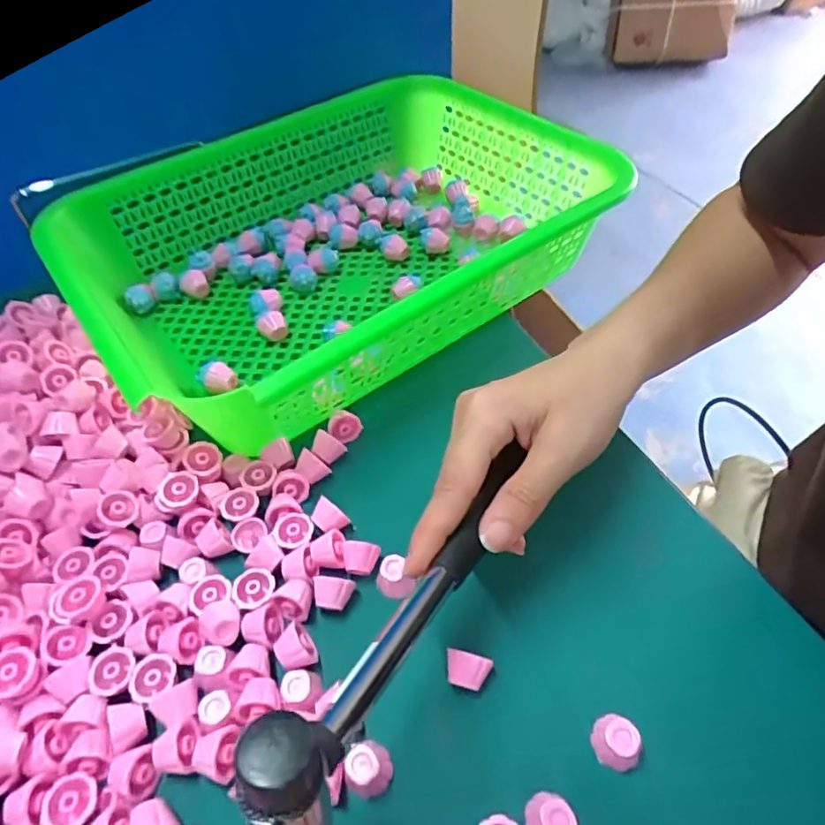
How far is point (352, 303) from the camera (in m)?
0.38
